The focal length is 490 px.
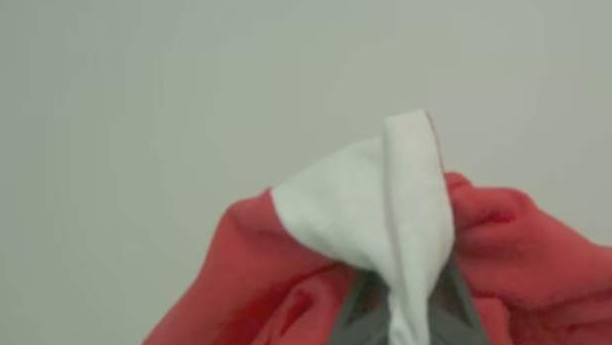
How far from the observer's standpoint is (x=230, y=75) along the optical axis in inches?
17.77

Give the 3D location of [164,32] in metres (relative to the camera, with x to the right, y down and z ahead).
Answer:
(-0.116, -0.117, 0.456)

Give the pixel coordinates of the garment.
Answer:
(586,308)

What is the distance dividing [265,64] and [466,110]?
0.185m

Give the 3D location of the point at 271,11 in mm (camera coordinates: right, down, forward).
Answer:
(-27, -139, 454)

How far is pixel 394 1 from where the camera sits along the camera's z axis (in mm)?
450

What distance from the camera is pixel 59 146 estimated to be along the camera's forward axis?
17.74 inches

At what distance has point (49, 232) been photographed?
0.445m

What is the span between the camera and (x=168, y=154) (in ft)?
1.467

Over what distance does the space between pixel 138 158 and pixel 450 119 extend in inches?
10.89

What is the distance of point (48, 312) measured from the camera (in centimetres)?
43.9

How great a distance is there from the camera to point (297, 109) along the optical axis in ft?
1.465

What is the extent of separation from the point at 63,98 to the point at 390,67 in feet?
0.918

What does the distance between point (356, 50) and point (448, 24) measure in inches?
3.48

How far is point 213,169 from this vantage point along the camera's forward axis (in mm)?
445
